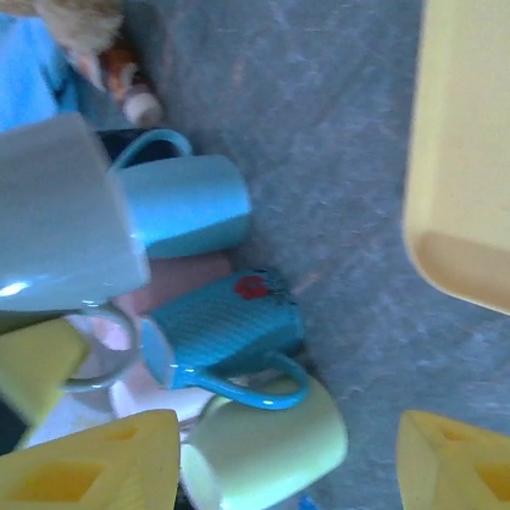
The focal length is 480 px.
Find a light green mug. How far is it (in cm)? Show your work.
Position in the image: (272, 458)
Edge pixels: (247, 407), (279, 502)
Size in pixels = √((279 − 247)² + (502 − 407)²) = 100 px
Physical size ≈ 6.8 cm
Depth = focal length × physical size ÷ size in pixels = 480 × 6.8 ÷ 100 = 32.6 cm
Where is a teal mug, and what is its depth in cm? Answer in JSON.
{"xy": [228, 323], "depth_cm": 33.6}
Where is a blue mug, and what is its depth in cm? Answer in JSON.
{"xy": [192, 201], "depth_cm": 36.2}
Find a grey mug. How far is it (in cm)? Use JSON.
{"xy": [9, 226], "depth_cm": 16.4}
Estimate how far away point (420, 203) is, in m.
0.260
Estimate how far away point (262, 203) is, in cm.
37.8
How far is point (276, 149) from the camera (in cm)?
35.5
